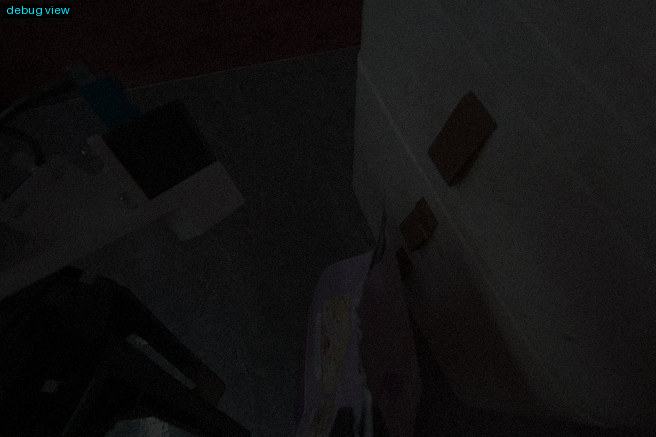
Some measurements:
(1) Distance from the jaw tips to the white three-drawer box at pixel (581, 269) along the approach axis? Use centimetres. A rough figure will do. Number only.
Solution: 3
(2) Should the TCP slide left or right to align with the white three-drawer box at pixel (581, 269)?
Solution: right
